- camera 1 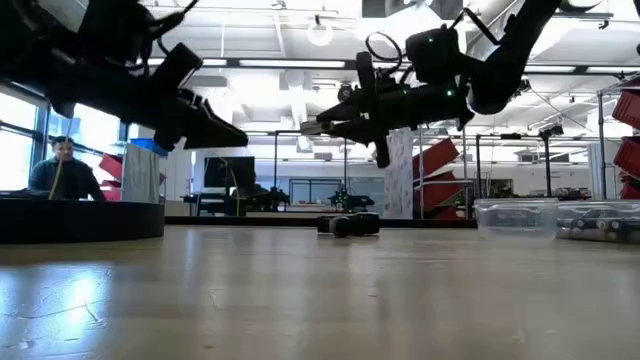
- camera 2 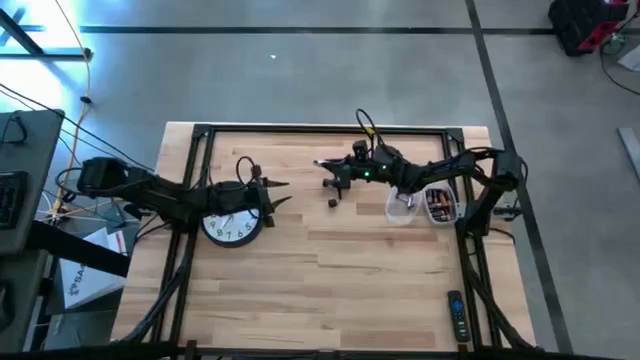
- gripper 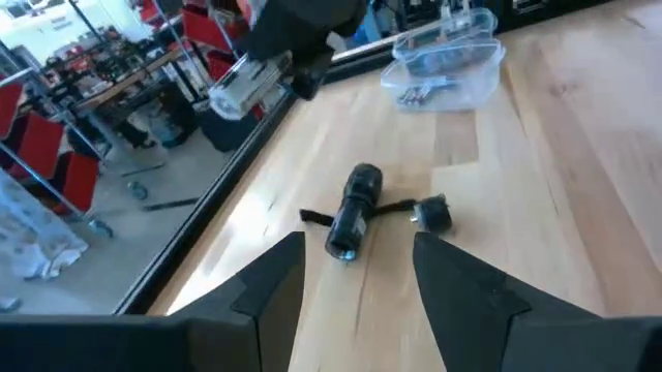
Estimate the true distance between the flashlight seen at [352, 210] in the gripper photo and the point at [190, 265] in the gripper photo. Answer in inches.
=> 7.5 inches
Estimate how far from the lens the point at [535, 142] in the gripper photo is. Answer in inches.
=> 11.6 inches
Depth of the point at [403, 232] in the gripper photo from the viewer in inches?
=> 10.8 inches
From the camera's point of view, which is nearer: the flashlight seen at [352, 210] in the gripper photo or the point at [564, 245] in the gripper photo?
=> The point at [564, 245] in the gripper photo
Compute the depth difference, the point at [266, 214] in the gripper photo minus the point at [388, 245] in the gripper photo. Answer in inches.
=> 3.9 inches
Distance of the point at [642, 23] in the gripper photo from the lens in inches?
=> 14.8 inches
